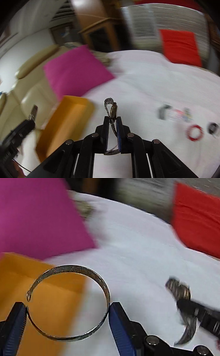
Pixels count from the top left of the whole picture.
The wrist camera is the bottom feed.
Q: What distance separates point 180,259 from the camera?
A: Approximately 65.1cm
Q: In three-dimensional space, how far apart are the pink cushion near 13,208 and the white bed near 139,258?
A: Approximately 42.6cm
Q: Which of the two, the pink cushion near 13,208 or the white bed near 139,258, is further from the camera?
A: The white bed
Q: What's the depth to point 12,276?
A: Approximately 38.2cm
Q: How far away from the viewer does point 122,182 sit?
A: Approximately 106.8cm
Q: depth of point 149,189 relative to point 150,300, how much more
A: Approximately 61.6cm
